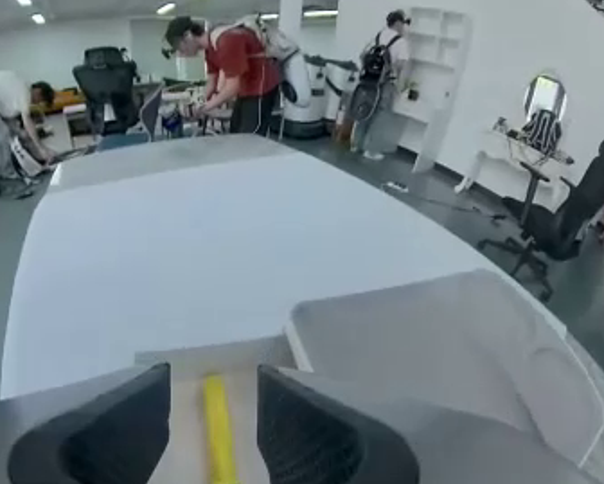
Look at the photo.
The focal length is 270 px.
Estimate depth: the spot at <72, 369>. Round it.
approx. 17 centimeters
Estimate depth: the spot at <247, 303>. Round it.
approx. 29 centimeters
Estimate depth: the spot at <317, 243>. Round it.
approx. 41 centimeters
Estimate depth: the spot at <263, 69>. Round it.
approx. 144 centimeters
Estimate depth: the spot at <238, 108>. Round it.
approx. 156 centimeters
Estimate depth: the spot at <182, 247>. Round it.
approx. 34 centimeters
